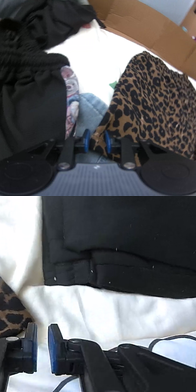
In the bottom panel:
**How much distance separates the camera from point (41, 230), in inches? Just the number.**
9.8

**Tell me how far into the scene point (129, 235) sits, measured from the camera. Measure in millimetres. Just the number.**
224

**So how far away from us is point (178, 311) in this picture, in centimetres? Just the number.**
23.5

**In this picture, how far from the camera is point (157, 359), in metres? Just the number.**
0.085

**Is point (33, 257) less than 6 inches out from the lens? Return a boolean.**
false

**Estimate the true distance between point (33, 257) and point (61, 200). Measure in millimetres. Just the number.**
79

